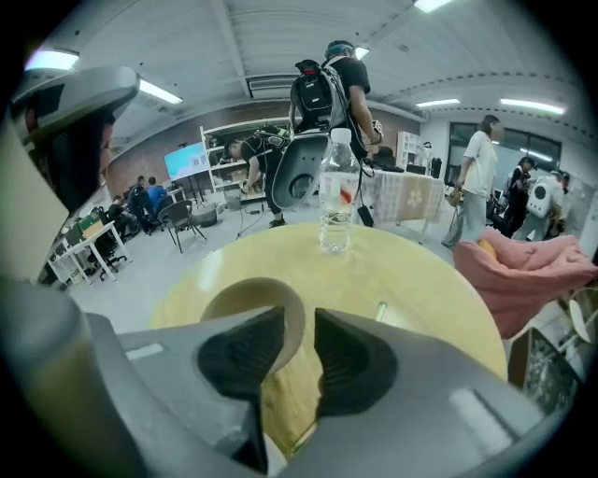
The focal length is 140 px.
Prompt: What distance is the point at <381, 311> from the camera at, in cm? A rough figure will do. Don't use digits.
Response: seventeen centimetres

Prompt: How distant is the point at <381, 311> from the surface at <258, 272>, in cm? A rough figure will do. Don't use digits.
Response: twenty-one centimetres

Prompt: More than 100 centimetres between the camera and the surface at <192, 129>? Answer yes or no.
Response: yes

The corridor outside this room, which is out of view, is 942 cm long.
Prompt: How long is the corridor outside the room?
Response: 942 cm

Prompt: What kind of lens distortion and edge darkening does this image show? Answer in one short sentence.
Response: It has a strong fisheye curve, with dark corners around the view.

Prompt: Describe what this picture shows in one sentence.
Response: A gripper is held over a round, pale yellow table with a plastic bottle on it, in a busy indoor room where several people are standing, bending or sitting.

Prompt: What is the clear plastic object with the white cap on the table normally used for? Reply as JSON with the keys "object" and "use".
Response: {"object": "plastic bottle", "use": "holding water or another drink"}

Prompt: Find which of the surface at <177, 265> and the surface at <232, 249> lies farther from the camera.
Response: the surface at <177, 265>

